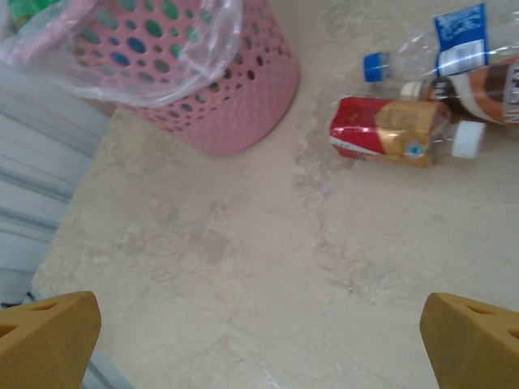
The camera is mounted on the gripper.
Prompt: how far is the bottle located at x=474, y=36 in front of gripper along the direction its pointing
I need it in m.
Response: Approximately 0.247 m.

Prompt: Where do I need to move, side to side and up and down, to be pointing at the bottle located at x=474, y=36, in m?
Response: 0.189 m to the right and 0.069 m up should do it.

